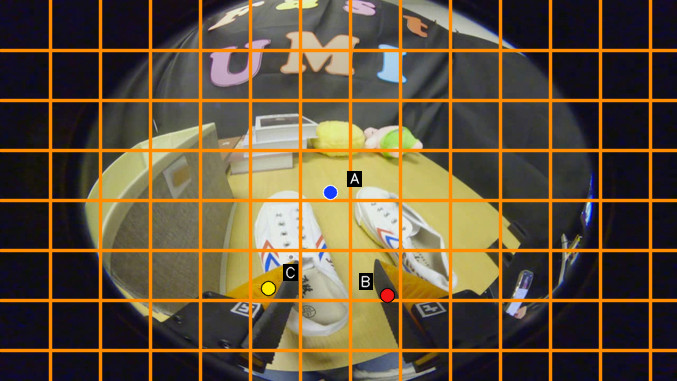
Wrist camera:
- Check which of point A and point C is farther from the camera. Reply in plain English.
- When point A and point C are compared by camera distance, the farther is point A.
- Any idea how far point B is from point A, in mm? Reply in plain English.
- The Euclidean distance from point B to point A measures 298 mm.
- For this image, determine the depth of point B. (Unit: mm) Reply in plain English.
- From the look of it, point B is 97 mm from the camera.
